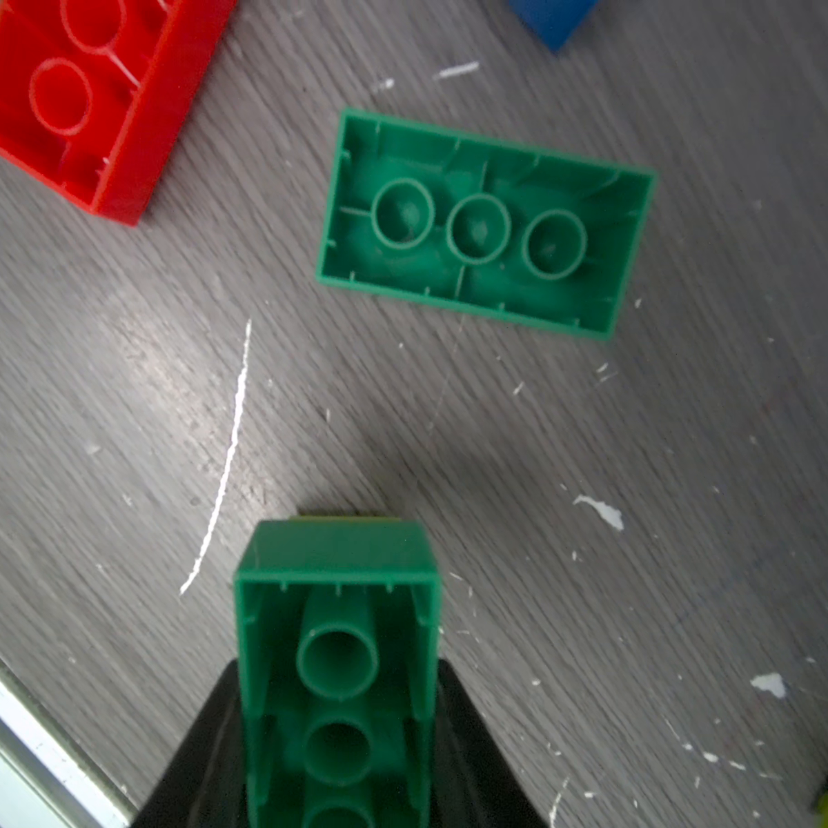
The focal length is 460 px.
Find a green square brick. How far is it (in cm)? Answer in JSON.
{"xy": [368, 748], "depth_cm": 8.1}
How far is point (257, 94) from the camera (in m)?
0.111
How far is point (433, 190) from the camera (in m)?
0.103
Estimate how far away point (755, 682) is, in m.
0.138
